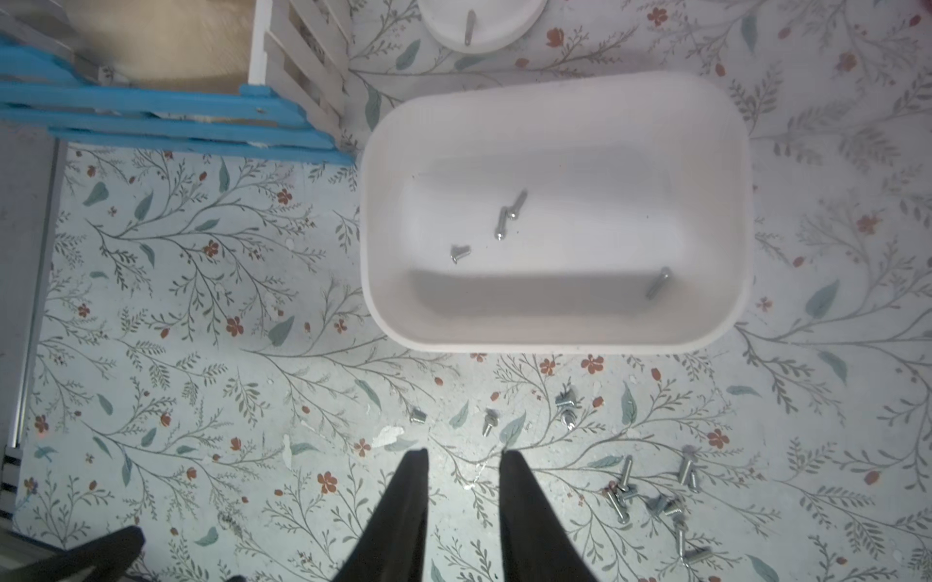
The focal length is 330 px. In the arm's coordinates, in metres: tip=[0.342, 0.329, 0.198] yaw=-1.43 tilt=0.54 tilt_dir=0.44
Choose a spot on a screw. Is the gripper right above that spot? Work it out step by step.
Screw: pixel (665, 275)
Going straight down, the gripper lands at: (501, 359)
Offset right in the image ≈ 0.129 m
Offset up in the image ≈ 0.067 m
Image right, in the arm's axes = (cos(yaw), sin(yaw)) = (cos(-1.43), sin(-1.43)) = (0.140, -0.990)
Image up, in the arm's axes = (-sin(yaw), cos(yaw)) = (0.990, 0.140)
Move = offset right * image right + offset up * image up = 0.129 * (0.140, -0.990) + 0.067 * (0.990, 0.140) = (0.084, -0.118) m
New position = tip + move = (0.342, 0.329) + (0.084, -0.118) = (0.426, 0.211) m
Distance to move = sqrt(0.084^2 + (-0.118)^2) = 0.145 m
Lined up (within 0.02 m)? 0.145 >= 0.02, so no
